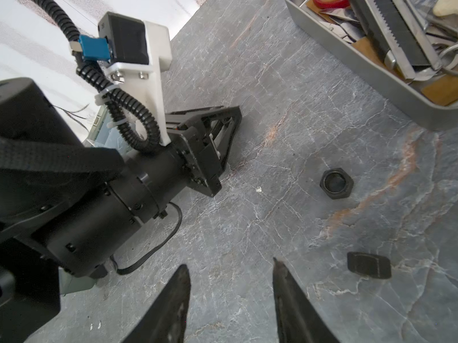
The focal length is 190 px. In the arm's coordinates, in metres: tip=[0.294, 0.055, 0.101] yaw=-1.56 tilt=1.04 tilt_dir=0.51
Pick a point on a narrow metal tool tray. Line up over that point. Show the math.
Narrow metal tool tray: pixel (435, 117)
Spot straight below the gripper: (298, 265)
Error right in the picture ≈ 0.104 m
Error up in the picture ≈ 0.080 m
Picture right, in the arm's axes = (cos(yaw), sin(yaw)) = (cos(-1.56), sin(-1.56)) = (0.011, -1.000)
Picture up, in the arm's axes = (-sin(yaw), cos(yaw)) = (1.000, 0.011)
Move = error right × picture right + error up × picture up = 0.104 × (0.011, -1.000) + 0.080 × (1.000, 0.011) = (0.081, -0.103) m
Goal = tip + move = (0.294, 0.055) + (0.081, -0.103) = (0.375, -0.048) m
Distance to move = √(0.081² + (-0.103)²) = 0.131 m
Lined up before the move (within 0.02 m)? 0.131 ≥ 0.02, so no
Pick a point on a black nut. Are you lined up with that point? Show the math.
Black nut: pixel (336, 182)
Spot straight below the gripper: (298, 265)
Error right in the picture ≈ 0.041 m
Error up in the picture ≈ 0.057 m
Picture right, in the arm's axes = (cos(yaw), sin(yaw)) = (cos(-1.56), sin(-1.56)) = (0.011, -1.000)
Picture up, in the arm's axes = (-sin(yaw), cos(yaw)) = (1.000, 0.011)
Move = error right × picture right + error up × picture up = 0.041 × (0.011, -1.000) + 0.057 × (1.000, 0.011) = (0.057, -0.040) m
Goal = tip + move = (0.294, 0.055) + (0.057, -0.040) = (0.351, 0.015) m
Distance to move = √(0.057² + (-0.040)²) = 0.070 m
Lined up (within 0.02 m)? 0.070 ≥ 0.02, so no
